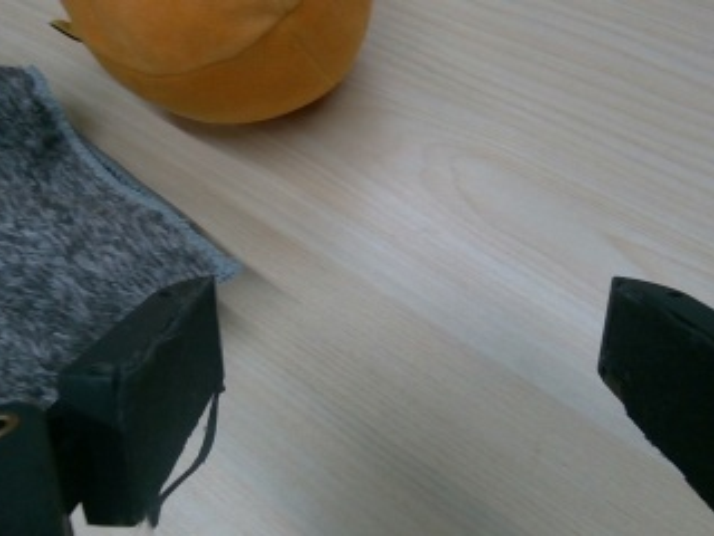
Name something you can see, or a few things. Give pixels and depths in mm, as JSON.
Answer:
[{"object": "plush", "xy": [217, 52], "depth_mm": 161}]

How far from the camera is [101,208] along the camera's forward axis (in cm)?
18.3

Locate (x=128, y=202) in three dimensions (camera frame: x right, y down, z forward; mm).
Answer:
(-90, -26, 193)

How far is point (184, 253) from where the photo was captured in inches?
6.63

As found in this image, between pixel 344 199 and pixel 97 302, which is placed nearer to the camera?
pixel 97 302

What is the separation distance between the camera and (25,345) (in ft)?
0.552

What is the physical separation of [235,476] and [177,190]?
12.1 cm

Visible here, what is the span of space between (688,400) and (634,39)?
23.1 centimetres

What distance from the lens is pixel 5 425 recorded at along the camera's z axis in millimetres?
61

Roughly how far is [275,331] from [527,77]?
169mm

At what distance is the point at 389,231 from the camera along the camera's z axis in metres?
0.197

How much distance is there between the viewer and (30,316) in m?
0.170

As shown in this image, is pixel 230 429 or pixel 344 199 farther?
pixel 344 199

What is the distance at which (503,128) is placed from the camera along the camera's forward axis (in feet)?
0.716

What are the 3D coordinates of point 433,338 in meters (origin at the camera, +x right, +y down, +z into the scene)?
(0.028, 0.026, 0.176)

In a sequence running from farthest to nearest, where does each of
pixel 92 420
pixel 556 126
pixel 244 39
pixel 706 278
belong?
pixel 556 126, pixel 706 278, pixel 244 39, pixel 92 420

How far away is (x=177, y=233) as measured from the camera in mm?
172

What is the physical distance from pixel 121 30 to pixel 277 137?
75 mm
